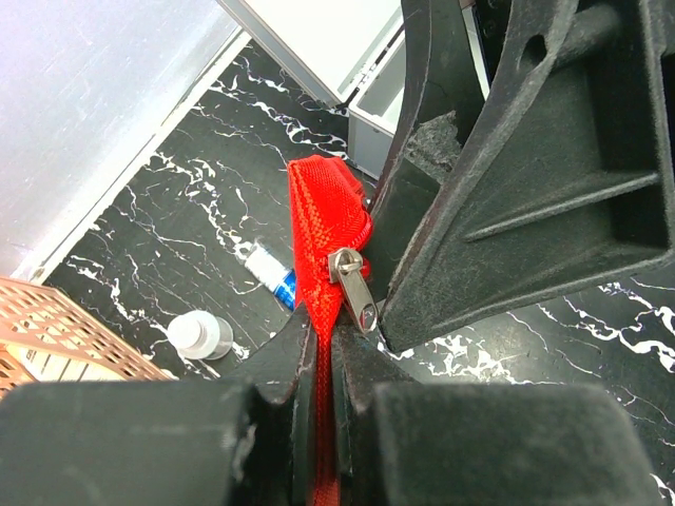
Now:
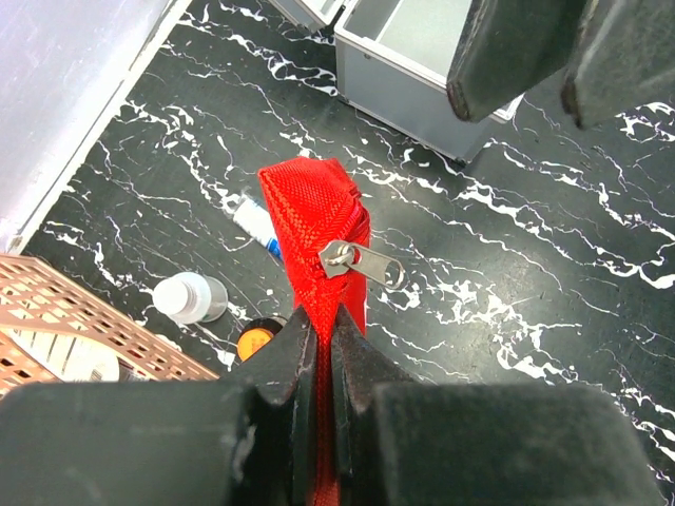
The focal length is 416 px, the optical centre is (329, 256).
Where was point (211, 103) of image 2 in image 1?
[232, 159]
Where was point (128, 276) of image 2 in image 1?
[140, 312]
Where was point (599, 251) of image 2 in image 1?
[582, 314]
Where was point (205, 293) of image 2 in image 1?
[214, 331]
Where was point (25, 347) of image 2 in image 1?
[35, 373]
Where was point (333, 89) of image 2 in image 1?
[344, 154]
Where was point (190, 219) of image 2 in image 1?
[204, 262]
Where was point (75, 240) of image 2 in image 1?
[95, 275]
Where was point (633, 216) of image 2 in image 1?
[612, 284]
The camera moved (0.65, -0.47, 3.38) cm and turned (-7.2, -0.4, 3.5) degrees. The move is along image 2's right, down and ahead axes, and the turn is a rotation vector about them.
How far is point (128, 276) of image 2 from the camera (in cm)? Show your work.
Same point in image 1: (140, 312)
Lens distortion: small
Corrected for the turn = (140, 312) rotated by (7.2, 0.4, -3.5) degrees = (148, 270)
Shift in x = 148 − 128 = 20 px
Pixels from centre = 148 − 329 = -181 px
Depth = (focal length × move right − pixels from centre × move ahead) ÷ shift = (416 × 0.65 − (-181) × 3.38) ÷ 20 = (270.4 − (-611.78)) ÷ 20 = 882.18 ÷ 20 = 44.1 cm
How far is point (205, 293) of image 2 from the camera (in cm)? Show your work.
Same point in image 1: (214, 331)
Lens distortion: small
Corrected for the turn = (214, 331) rotated by (7.2, 0.4, -3.5) degrees = (222, 285)
Shift in x = 222 − 205 = 17 px
Pixels from centre = 222 − 329 = -107 px
Depth = (focal length × move right − pixels from centre × move ahead) ÷ shift = (416 × 0.65 − (-107) × 3.38) ÷ 17 = (270.4 − (-361.66)) ÷ 17 = 632.06 ÷ 17 = 37.2 cm
